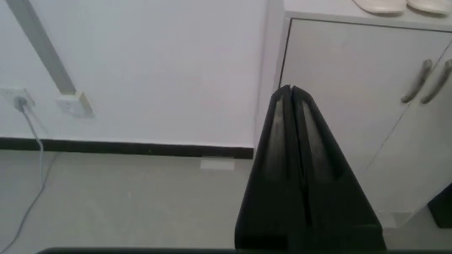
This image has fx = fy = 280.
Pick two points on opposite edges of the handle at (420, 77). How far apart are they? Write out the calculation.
Actual size ~ 7.5 cm
Edges: (405, 103), (430, 61)
Apparent size = sqrt((430 - 405)**2 + (103 - 61)**2) = 49 px
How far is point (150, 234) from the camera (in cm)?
75.6
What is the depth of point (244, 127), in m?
0.834
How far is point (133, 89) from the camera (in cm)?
71.3
